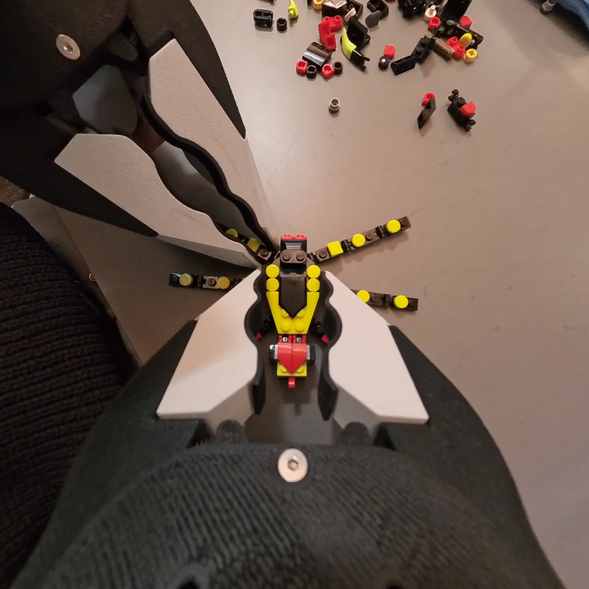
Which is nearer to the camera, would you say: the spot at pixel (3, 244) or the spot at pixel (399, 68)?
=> spot at pixel (3, 244)
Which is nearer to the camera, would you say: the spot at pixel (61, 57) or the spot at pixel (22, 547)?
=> spot at pixel (61, 57)
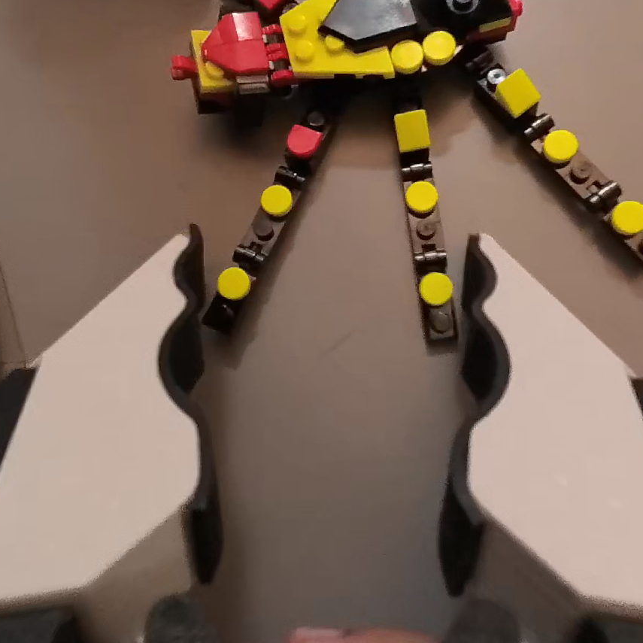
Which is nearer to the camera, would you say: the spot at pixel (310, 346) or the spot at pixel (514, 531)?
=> spot at pixel (514, 531)
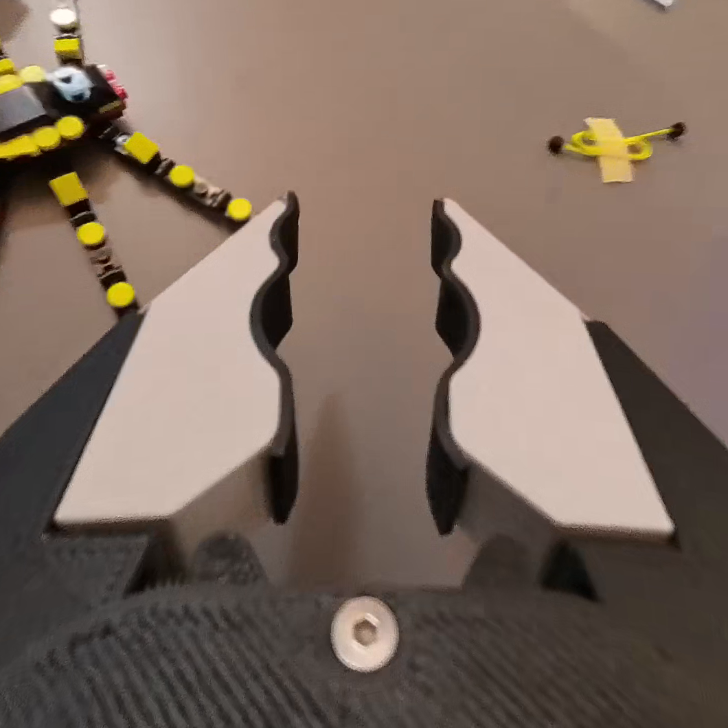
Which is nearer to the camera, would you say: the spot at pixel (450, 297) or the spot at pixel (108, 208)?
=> spot at pixel (450, 297)
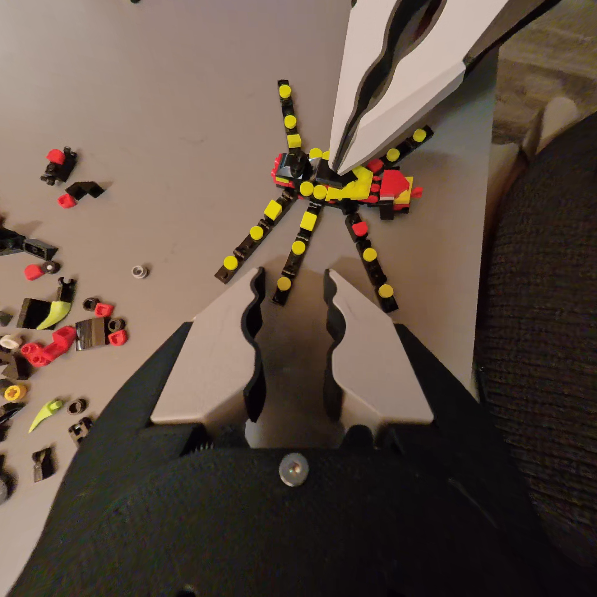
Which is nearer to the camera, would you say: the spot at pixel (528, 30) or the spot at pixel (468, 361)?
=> spot at pixel (468, 361)
